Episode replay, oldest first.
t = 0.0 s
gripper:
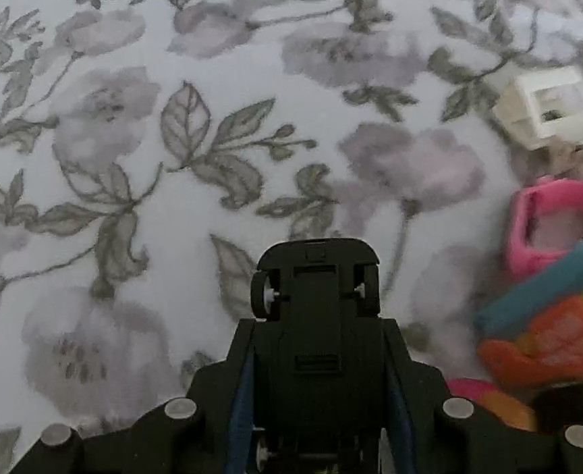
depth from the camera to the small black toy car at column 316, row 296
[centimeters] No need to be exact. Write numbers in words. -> ten centimetres
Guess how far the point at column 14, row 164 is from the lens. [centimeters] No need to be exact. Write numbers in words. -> nineteen centimetres
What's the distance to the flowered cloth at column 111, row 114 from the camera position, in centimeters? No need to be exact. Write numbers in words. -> nineteen centimetres
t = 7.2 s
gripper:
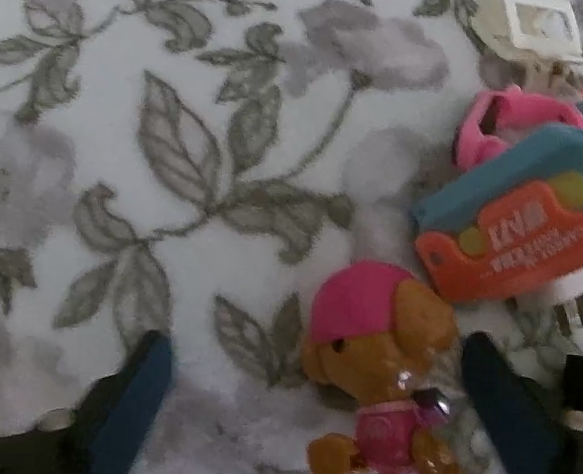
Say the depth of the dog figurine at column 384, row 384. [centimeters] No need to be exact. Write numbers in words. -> ten centimetres
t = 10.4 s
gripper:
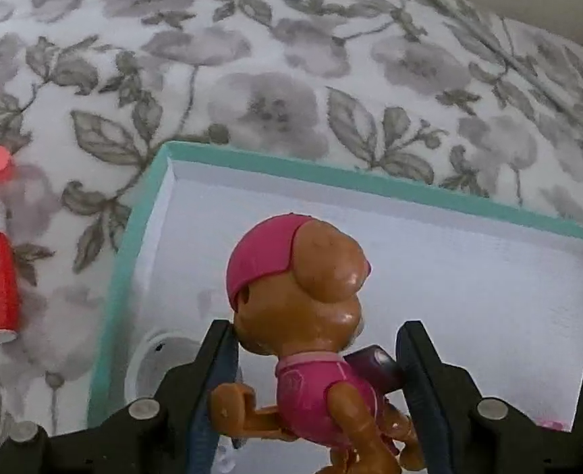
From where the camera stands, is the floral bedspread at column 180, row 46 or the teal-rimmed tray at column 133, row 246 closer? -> the teal-rimmed tray
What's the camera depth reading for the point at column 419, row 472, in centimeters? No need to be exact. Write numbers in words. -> seventeen centimetres
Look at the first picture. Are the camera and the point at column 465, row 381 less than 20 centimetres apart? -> yes
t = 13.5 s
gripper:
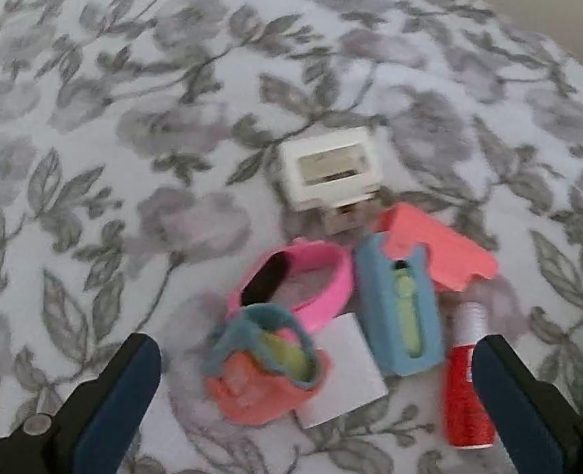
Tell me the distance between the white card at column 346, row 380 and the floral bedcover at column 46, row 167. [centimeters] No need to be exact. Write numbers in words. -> twenty-three centimetres
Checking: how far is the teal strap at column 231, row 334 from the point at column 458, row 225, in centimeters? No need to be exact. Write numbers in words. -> fifteen centimetres
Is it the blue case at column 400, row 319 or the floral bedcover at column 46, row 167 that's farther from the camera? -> the floral bedcover
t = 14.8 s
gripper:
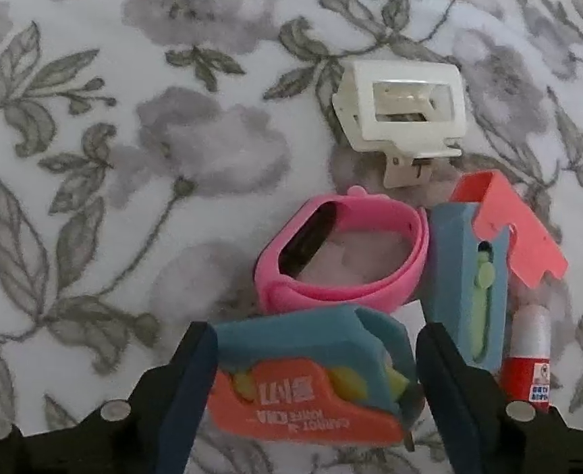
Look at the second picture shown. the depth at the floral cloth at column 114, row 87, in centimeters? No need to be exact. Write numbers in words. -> fifteen centimetres
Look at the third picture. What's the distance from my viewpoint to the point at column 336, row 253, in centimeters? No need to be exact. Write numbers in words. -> nine centimetres
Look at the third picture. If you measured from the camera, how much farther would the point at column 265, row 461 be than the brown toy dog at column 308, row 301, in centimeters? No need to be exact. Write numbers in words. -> seven centimetres
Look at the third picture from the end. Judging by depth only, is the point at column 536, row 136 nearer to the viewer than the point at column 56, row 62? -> no
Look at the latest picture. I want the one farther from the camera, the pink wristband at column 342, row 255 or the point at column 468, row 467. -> the pink wristband at column 342, row 255
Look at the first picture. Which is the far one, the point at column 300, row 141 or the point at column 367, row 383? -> the point at column 300, row 141
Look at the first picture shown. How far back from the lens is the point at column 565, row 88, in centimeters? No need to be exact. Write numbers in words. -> seventeen centimetres
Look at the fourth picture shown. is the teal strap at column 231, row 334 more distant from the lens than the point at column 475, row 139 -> no
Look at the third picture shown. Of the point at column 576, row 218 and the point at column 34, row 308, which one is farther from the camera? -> the point at column 576, row 218
